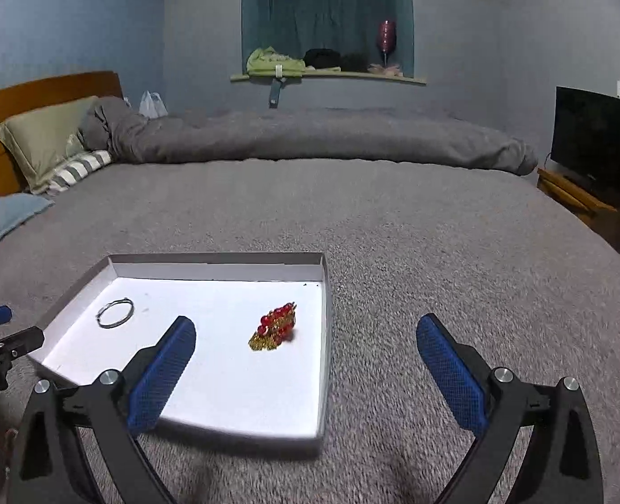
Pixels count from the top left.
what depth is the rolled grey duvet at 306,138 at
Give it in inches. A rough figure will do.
30 inches
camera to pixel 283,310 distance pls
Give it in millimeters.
225 millimeters
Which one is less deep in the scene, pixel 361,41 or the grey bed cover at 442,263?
The grey bed cover at 442,263
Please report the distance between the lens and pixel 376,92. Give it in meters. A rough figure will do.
1.94 meters
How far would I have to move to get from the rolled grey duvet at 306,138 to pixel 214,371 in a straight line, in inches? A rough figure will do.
28 inches
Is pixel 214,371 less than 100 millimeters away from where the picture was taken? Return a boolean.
False
